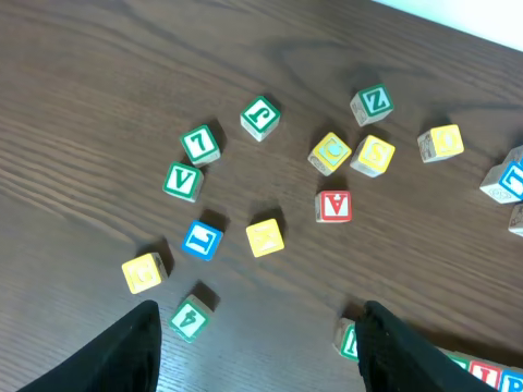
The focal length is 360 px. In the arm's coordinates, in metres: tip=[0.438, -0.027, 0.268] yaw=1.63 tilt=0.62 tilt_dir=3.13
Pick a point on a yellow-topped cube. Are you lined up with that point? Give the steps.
Yellow-topped cube: pixel (265, 235)
Going straight down, the gripper lands at: (242, 270)
Offset right in the image ~ 0.021 m
Offset up in the image ~ 0.034 m
Image right, in the arm's axes = (cos(yaw), sin(yaw)) = (cos(1.63), sin(1.63)) = (-0.059, 0.998)
Image up, in the arm's axes = (-sin(yaw), cos(yaw)) = (-0.998, -0.059)
Move = offset right * image right + offset up * image up = 0.021 * (-0.059, 0.998) + 0.034 * (-0.998, -0.059) = (-0.035, 0.019) m
New position = tip + move = (0.438, -0.027) + (-0.035, 0.019) = (0.403, -0.008) m
Distance to move = sqrt((-0.035)**2 + 0.019**2) = 0.040 m
Lined up (within 0.02 m)? 0.040 >= 0.02, so no
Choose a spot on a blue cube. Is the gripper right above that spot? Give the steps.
Blue cube: pixel (202, 241)
Going straight down, the gripper lands at: (242, 270)
Offset right in the image ~ -0.039 m
Offset up in the image ~ 0.028 m
Image right, in the arm's axes = (cos(yaw), sin(yaw)) = (cos(1.63), sin(1.63)) = (-0.059, 0.998)
Image up, in the arm's axes = (-sin(yaw), cos(yaw)) = (-0.998, -0.059)
Move = offset right * image right + offset up * image up = -0.039 * (-0.059, 0.998) + 0.028 * (-0.998, -0.059) = (-0.026, -0.041) m
New position = tip + move = (0.438, -0.027) + (-0.026, -0.041) = (0.412, -0.068) m
Distance to move = sqrt((-0.026)**2 + (-0.041)**2) = 0.049 m
Lined up (within 0.02 m)? 0.049 >= 0.02, so no
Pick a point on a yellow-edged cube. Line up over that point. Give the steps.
Yellow-edged cube: pixel (441, 146)
Going straight down, the gripper lands at: (242, 270)
Offset right in the image ~ 0.200 m
Offset up in the image ~ 0.124 m
Image right, in the arm's axes = (cos(yaw), sin(yaw)) = (cos(1.63), sin(1.63)) = (-0.059, 0.998)
Image up, in the arm's axes = (-sin(yaw), cos(yaw)) = (-0.998, -0.059)
Move = offset right * image right + offset up * image up = 0.200 * (-0.059, 0.998) + 0.124 * (-0.998, -0.059) = (-0.136, 0.192) m
New position = tip + move = (0.438, -0.027) + (-0.136, 0.192) = (0.302, 0.165) m
Distance to move = sqrt((-0.136)**2 + 0.192**2) = 0.235 m
Lined up to begin with (within 0.02 m)? 0.235 >= 0.02, so no
